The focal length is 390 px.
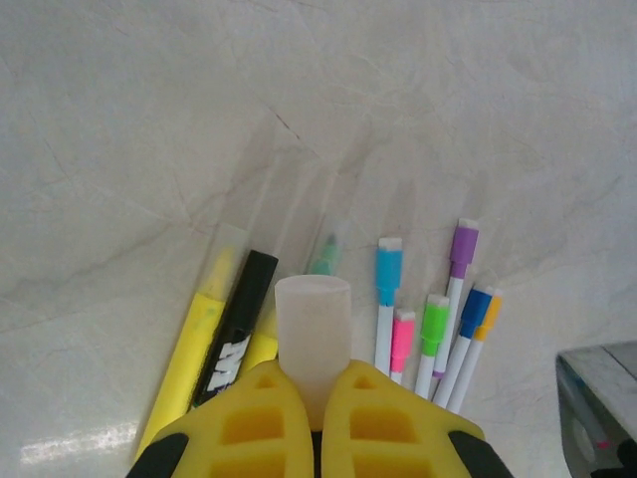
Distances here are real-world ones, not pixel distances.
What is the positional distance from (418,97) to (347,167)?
6.6 centimetres

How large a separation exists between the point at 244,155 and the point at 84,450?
0.15 meters

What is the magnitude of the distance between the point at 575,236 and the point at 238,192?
0.31 metres

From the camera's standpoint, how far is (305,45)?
0.20 metres

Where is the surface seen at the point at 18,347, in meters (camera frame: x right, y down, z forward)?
(-0.121, 0.044, 0.158)

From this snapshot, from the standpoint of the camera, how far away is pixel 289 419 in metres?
0.07

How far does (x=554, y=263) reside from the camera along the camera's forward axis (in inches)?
13.19

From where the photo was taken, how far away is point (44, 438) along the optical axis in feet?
0.55

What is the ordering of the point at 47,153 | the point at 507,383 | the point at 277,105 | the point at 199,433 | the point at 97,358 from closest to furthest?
the point at 199,433, the point at 47,153, the point at 97,358, the point at 277,105, the point at 507,383

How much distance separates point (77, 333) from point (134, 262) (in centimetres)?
3.8

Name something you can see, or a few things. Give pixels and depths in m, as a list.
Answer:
- table (149, 119): 0.168 m
- pen caps (388, 270): 0.234 m

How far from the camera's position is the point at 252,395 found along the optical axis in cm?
7.4

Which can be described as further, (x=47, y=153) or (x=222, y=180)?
(x=222, y=180)

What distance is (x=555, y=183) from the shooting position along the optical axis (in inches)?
12.49

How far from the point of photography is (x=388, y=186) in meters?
0.23

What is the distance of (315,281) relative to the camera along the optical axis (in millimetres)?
92

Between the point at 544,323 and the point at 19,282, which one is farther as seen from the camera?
the point at 544,323

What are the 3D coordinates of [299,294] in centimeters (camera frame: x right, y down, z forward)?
(-0.3, 1.1, 8.3)
